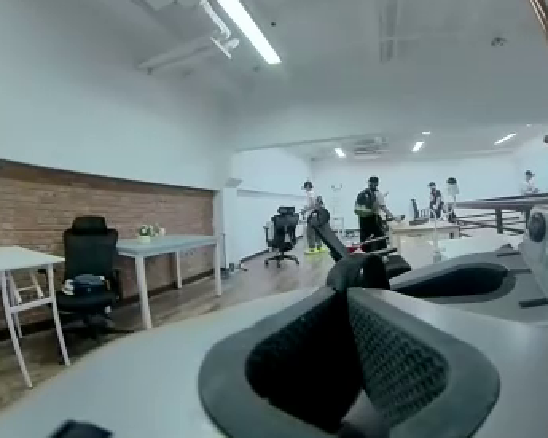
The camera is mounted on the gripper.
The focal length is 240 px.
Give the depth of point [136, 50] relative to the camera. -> Around 2.399 meters
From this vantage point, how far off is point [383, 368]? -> Around 0.079 meters
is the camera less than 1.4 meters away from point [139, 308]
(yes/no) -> No
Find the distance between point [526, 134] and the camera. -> Around 2.937 meters
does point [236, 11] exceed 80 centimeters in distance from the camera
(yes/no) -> Yes
